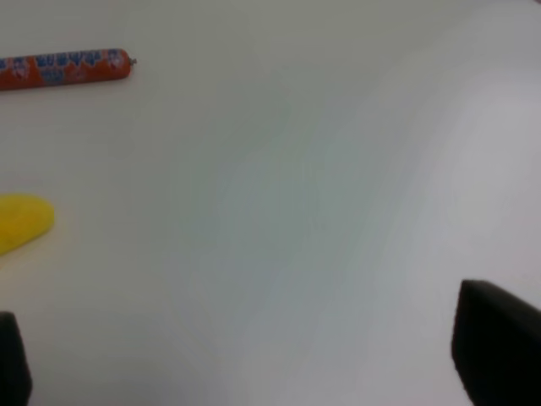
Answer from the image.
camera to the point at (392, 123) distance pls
467 millimetres
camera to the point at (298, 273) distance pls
387 millimetres
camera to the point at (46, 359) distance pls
350 millimetres
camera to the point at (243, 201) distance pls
419 millimetres
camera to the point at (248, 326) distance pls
365 millimetres
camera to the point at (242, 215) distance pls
412 millimetres
